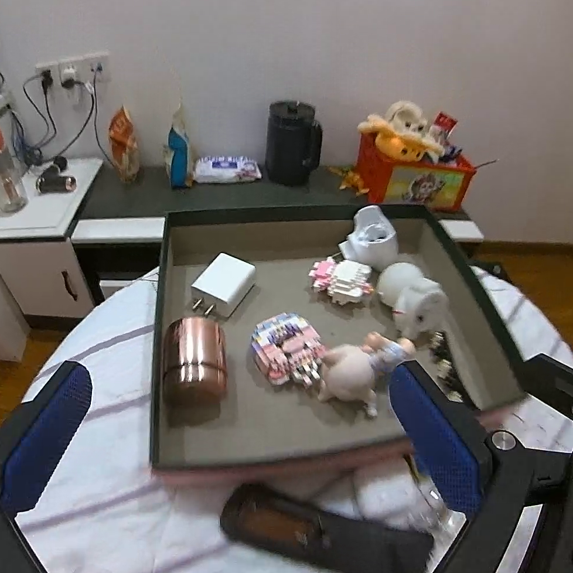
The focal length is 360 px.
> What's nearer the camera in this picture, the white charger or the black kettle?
The white charger.
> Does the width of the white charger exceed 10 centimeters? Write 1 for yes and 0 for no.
0
